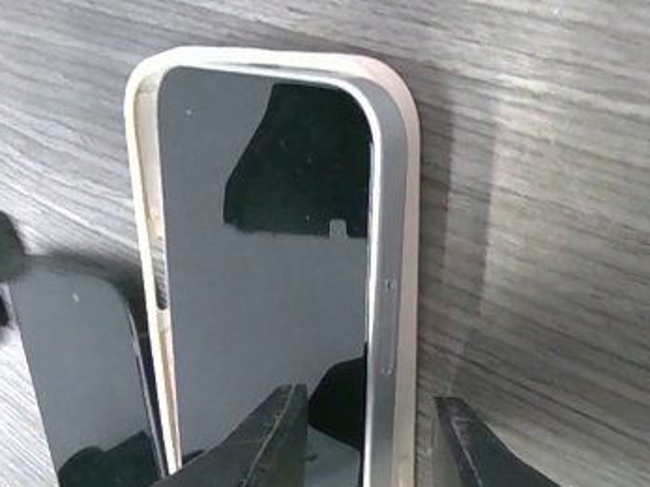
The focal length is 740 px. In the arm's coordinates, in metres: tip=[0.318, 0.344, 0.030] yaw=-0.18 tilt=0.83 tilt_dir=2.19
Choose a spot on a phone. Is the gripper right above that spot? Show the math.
Phone: pixel (274, 158)
Going straight down, the gripper lands at: (369, 404)
Gap right in the image ≈ -0.019 m
Gap up in the image ≈ 0.048 m
Image right, in the arm's axes = (cos(yaw), sin(yaw)) = (cos(-0.18), sin(-0.18)) = (0.984, -0.179)
Image up, in the arm's axes = (-sin(yaw), cos(yaw)) = (0.179, 0.984)
Move = gap right × image right + gap up × image up = -0.019 × (0.984, -0.179) + 0.048 × (0.179, 0.984) = (-0.010, 0.051) m
Goal = tip + move = (0.318, 0.344) + (-0.010, 0.051) = (0.308, 0.395) m
Length of the move = √((-0.010)² + 0.051²) = 0.052 m
Lined up (within 0.02 m)? 0.052 ≥ 0.02, so no
